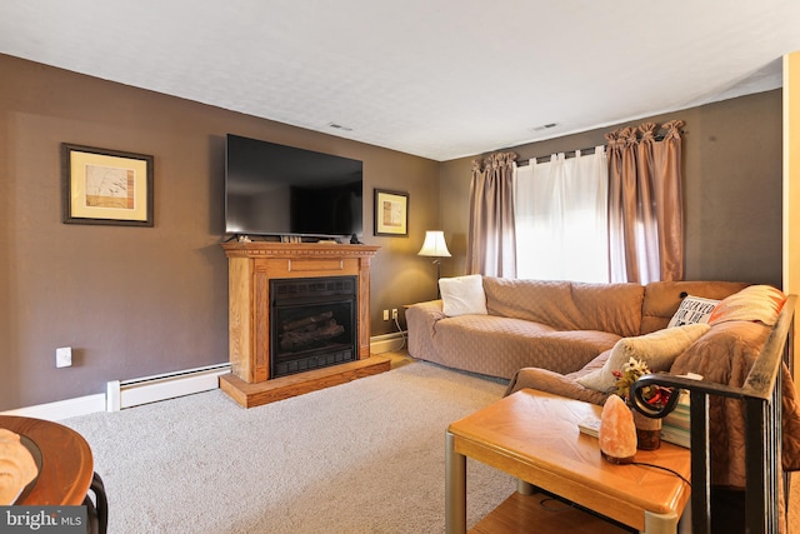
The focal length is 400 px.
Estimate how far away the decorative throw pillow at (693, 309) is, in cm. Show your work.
Edge pixels: (667, 327), (720, 301)
Physical size ≈ 41.9 cm
Apparent size = √((720 - 667)² + (327 - 301)²) = 59 px
Distance from the camera = focal length · physical size / apparent size = 400 · 41.9 / 59 = 284.1 cm
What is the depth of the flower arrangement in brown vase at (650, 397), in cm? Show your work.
Edge pixels: (624, 363), (659, 444)
Physical size ≈ 27.5 cm
Apparent size = √((659 - 624)² + (444 - 363)²) = 88 px
Distance from the camera = focal length · physical size / apparent size = 400 · 27.5 / 88 = 125.0 cm
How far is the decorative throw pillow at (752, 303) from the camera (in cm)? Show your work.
Edge pixels: (715, 306), (783, 307)
Physical size ≈ 32.1 cm
Apparent size = √((783 - 715)² + (307 - 306)²) = 68 px
Distance from the camera = focal length · physical size / apparent size = 400 · 32.1 / 68 = 188.8 cm
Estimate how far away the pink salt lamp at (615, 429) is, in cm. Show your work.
Edge pixels: (617, 395), (617, 463)
Physical size ≈ 20.0 cm
Apparent size = 463 - 395 = 68 px
Distance from the camera = focal length · physical size / apparent size = 400 · 20.0 / 68 = 117.6 cm
